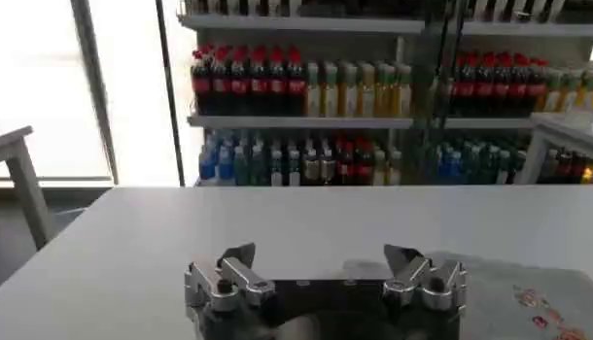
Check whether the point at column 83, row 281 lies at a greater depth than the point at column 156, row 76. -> No
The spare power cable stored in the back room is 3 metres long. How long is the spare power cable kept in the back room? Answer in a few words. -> 3 metres long
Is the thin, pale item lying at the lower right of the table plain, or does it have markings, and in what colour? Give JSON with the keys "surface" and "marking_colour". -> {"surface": "marked", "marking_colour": "red"}
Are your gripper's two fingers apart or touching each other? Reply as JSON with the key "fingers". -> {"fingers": "apart"}
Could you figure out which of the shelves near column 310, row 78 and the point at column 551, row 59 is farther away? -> The point at column 551, row 59
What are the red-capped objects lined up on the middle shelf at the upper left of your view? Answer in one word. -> Bottles
